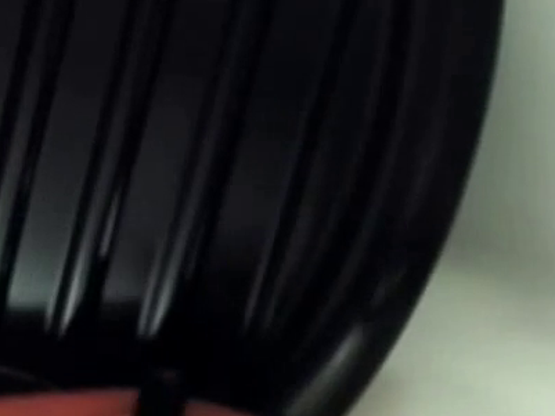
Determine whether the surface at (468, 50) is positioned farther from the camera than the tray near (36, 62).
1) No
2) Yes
1

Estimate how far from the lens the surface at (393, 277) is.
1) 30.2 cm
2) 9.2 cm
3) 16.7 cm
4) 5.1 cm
3

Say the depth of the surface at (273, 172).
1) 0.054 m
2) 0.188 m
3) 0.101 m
2

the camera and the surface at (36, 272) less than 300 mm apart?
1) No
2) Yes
2

